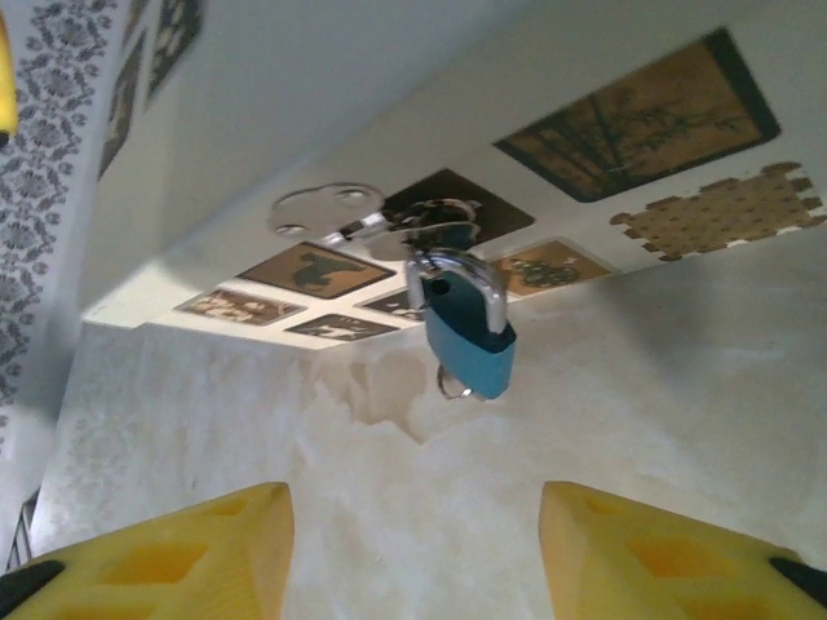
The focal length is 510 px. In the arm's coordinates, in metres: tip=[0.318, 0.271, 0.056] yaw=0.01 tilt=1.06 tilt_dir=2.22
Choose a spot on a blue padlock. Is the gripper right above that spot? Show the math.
Blue padlock: at (472, 339)
Going straight down, the gripper lands at: (547, 501)
Error right in the picture: about 0.005 m, after correcting for the viewing angle (in raw pixels, the point is left of the landing spot)
Error up in the picture: about 0.033 m
Picture right, in the arm's axes = (cos(yaw), sin(yaw)) = (cos(0.01), sin(0.01)) = (1.000, 0.010)
Picture up, in the arm's axes = (-sin(yaw), cos(yaw)) = (-0.010, 1.000)
Move = error right * picture right + error up * picture up = 0.005 * (1.000, 0.010) + 0.033 * (-0.010, 1.000) = (0.005, 0.033) m
New position = tip + move = (0.318, 0.271) + (0.005, 0.033) = (0.323, 0.304) m
Distance to move = sqrt(0.005^2 + 0.033^2) = 0.033 m
Lined up (within 0.02 m)? 0.033 >= 0.02, so no
